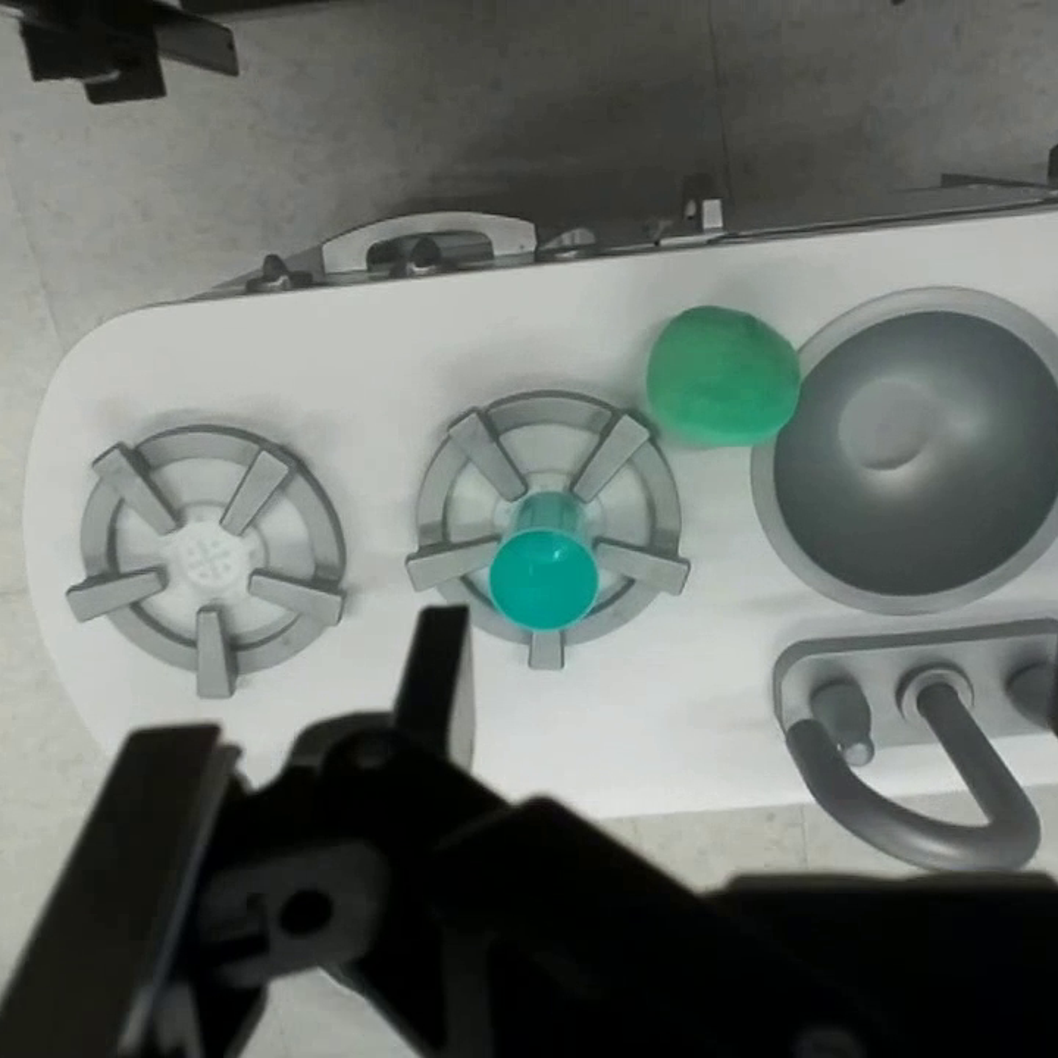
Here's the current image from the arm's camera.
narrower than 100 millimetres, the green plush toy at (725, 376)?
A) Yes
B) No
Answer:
A
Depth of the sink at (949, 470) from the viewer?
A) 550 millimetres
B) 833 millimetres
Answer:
A
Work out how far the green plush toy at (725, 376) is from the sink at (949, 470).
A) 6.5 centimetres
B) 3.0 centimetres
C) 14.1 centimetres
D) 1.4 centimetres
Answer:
C
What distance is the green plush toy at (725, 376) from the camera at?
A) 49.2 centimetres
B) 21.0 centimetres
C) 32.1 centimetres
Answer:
A
